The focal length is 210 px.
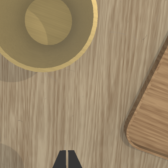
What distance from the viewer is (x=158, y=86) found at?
0.241m

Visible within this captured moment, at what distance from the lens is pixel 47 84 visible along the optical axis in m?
0.231

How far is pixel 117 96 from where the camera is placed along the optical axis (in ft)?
0.796

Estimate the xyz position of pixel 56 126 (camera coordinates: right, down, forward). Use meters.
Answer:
(-0.033, 0.051, 0.245)

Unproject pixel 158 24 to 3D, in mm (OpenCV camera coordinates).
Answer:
(80, -64, 226)

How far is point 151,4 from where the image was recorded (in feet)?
0.723

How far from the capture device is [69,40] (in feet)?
0.635

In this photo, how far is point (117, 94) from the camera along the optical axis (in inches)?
9.54

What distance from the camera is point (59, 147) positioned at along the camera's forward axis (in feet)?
0.828

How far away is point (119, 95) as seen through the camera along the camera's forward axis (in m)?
0.243

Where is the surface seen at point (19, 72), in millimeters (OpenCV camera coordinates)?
(-72, -13, 224)

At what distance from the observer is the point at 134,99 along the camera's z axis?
24.6 centimetres
